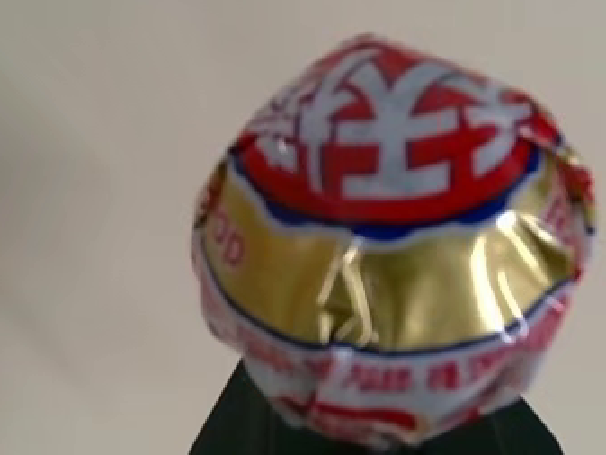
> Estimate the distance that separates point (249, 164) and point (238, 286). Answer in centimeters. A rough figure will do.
approximately 1 cm
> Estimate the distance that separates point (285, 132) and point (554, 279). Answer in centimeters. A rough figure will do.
approximately 3 cm
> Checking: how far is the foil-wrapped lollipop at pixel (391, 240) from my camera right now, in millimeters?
approximately 57 mm
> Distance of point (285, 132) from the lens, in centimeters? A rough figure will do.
approximately 6 cm
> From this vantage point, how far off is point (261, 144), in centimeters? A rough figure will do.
approximately 6 cm
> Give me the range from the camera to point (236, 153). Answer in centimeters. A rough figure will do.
approximately 6 cm
